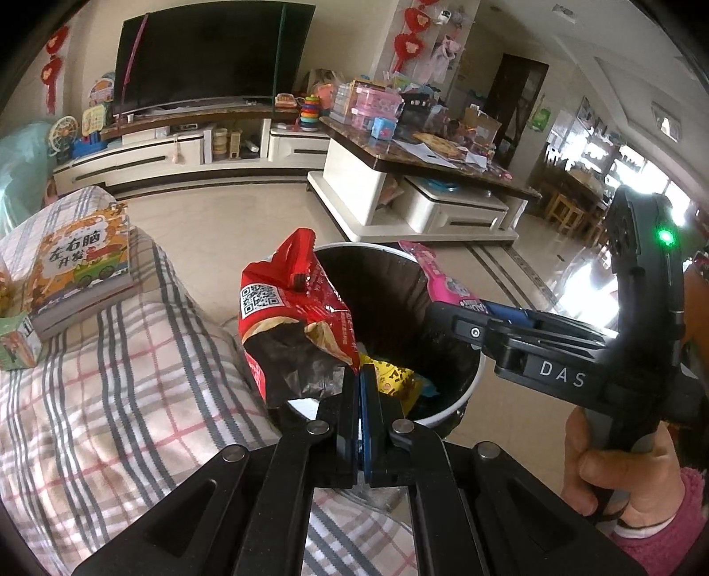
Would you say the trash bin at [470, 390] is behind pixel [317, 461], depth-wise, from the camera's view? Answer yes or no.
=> Yes
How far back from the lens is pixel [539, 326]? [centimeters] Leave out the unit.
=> 15.8
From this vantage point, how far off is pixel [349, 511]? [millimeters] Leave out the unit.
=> 132
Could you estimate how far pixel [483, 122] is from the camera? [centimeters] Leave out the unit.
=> 134.3
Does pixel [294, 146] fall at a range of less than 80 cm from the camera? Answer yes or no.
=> No
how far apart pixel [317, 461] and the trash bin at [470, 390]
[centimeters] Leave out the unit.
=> 15.3
